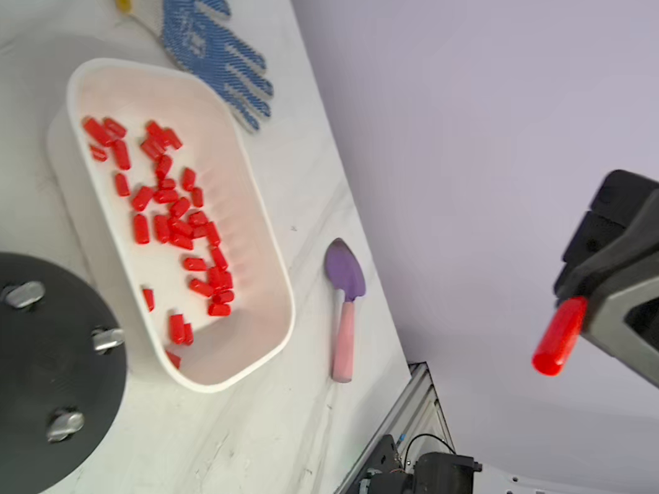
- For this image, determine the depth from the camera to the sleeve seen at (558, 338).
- 12.9 centimetres
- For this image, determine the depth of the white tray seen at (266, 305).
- 42.1 centimetres
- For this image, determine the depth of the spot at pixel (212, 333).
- 39.6 centimetres
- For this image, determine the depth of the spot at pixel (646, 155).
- 58.5 centimetres
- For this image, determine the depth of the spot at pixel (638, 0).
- 56.3 centimetres
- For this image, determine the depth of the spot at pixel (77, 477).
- 27.3 centimetres
